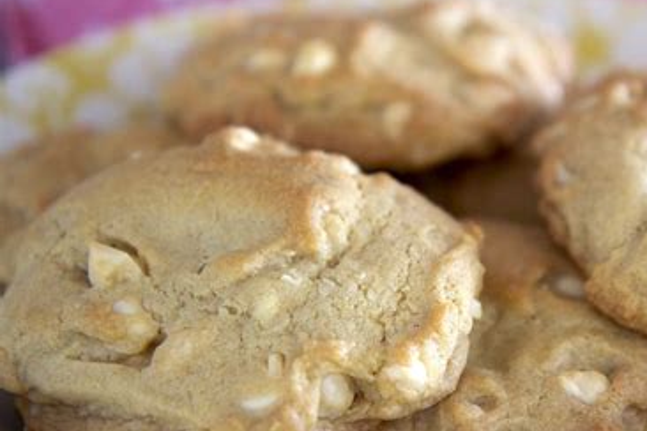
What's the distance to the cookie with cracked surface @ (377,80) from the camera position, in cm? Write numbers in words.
Thirty-one centimetres.
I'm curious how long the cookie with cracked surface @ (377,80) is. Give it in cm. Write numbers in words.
Eight centimetres.
